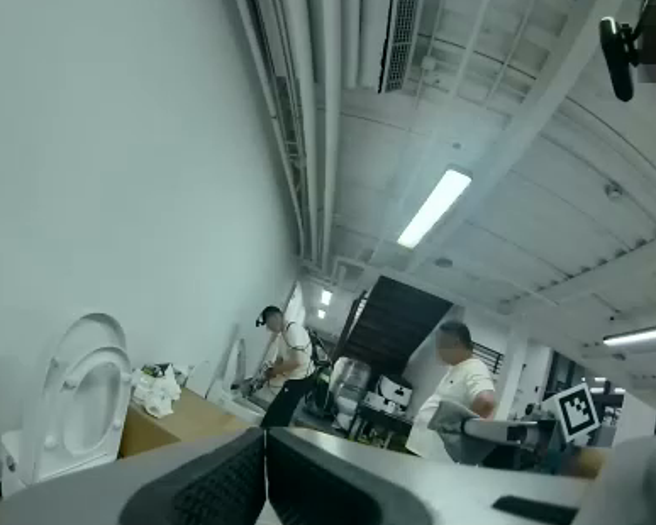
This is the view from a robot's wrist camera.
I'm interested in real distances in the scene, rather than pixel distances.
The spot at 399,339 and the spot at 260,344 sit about 2.78 meters from each other.
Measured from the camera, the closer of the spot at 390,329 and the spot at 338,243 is the spot at 338,243.
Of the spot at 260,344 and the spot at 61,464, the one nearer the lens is the spot at 61,464.
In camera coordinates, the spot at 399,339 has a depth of 5.00 meters.
